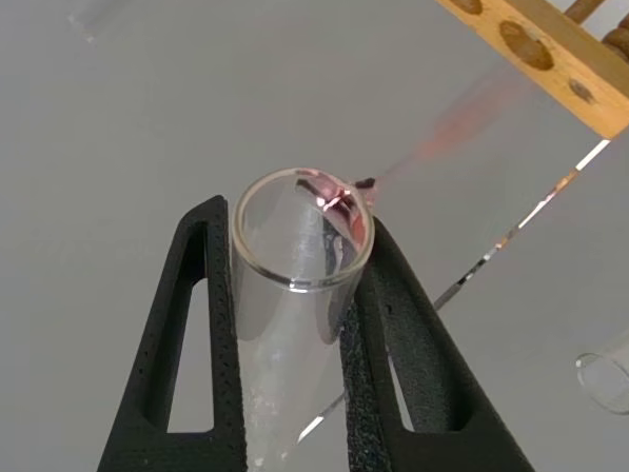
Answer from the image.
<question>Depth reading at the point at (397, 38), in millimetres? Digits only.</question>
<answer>451</answer>
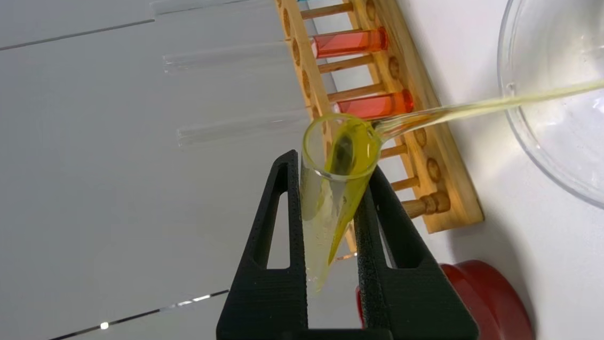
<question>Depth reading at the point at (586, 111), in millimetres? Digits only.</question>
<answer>142</answer>
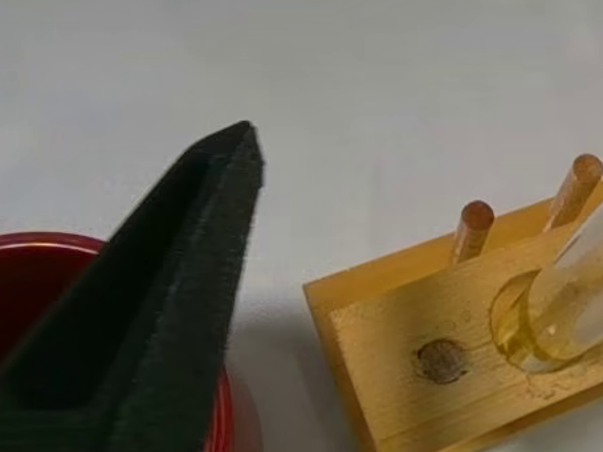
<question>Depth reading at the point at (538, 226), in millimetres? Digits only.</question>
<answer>246</answer>
